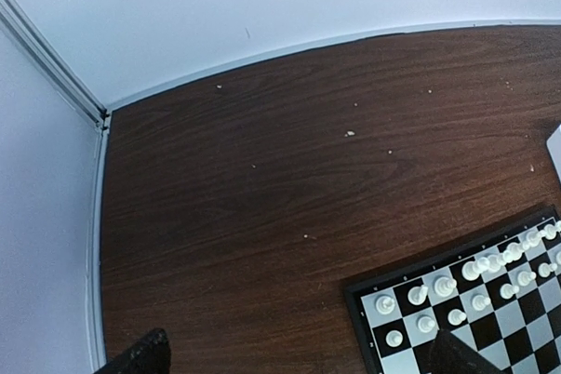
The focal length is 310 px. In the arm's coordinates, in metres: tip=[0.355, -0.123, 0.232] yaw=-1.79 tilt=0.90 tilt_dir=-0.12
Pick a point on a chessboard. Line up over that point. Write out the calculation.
Chessboard: at (527, 328)
Going straight down, the gripper lands at: (326, 341)
Error right in the picture ~ 0.215 m
Error up in the picture ~ -0.013 m, ignoring height (the point only appears above the landing spot because of the viewpoint)
Picture right, in the arm's axes = (cos(yaw), sin(yaw)) = (cos(-1.79), sin(-1.79)) = (-0.217, -0.976)
Picture up, in the arm's axes = (-sin(yaw), cos(yaw)) = (0.976, -0.217)
Move = error right * picture right + error up * picture up = 0.215 * (-0.217, -0.976) + (-0.013) * (0.976, -0.217) = (-0.059, -0.207) m
New position = tip + move = (0.355, -0.123) + (-0.059, -0.207) = (0.296, -0.330) m
Distance to move = sqrt((-0.059)**2 + (-0.207)**2) = 0.215 m
Already lined up (within 0.02 m)? 0.215 >= 0.02, so no
